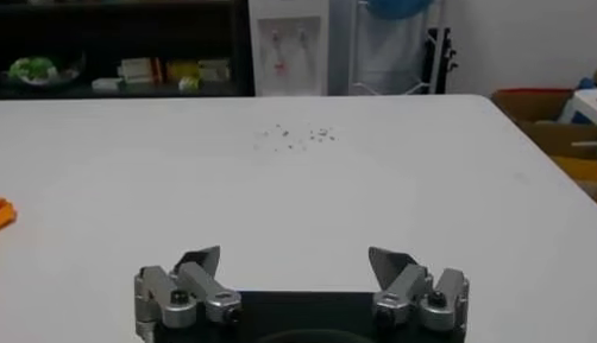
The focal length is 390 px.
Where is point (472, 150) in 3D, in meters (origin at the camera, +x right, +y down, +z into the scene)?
(0.230, -0.028, 0.526)

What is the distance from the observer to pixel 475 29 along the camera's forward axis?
5.994 feet

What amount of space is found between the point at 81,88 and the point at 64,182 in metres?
1.551

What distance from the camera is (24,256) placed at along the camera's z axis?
367 mm

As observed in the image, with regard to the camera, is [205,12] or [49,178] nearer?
[49,178]

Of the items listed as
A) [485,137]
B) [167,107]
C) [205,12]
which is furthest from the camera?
[205,12]

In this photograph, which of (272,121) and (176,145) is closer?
(176,145)

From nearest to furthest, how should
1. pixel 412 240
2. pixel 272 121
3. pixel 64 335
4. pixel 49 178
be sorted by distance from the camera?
pixel 64 335, pixel 412 240, pixel 49 178, pixel 272 121

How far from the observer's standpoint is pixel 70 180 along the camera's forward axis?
1.581ft

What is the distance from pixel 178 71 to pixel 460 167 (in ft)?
5.320

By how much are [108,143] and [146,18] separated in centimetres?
147.5

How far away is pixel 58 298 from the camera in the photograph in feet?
1.065

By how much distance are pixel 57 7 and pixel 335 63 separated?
125.0 cm

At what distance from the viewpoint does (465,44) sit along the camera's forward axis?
186.3cm

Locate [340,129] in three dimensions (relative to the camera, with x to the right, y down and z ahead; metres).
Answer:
(0.062, -0.062, 0.586)

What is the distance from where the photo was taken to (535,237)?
0.380 metres

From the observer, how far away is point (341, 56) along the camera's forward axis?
187.1cm

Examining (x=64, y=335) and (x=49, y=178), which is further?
(x=49, y=178)

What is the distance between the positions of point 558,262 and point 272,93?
4.529 ft

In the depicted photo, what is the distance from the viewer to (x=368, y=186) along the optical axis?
45.8cm

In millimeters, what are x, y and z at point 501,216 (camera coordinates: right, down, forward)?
(206, 46, 407)

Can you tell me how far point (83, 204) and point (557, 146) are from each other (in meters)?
1.891

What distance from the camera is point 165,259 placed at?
0.363 m
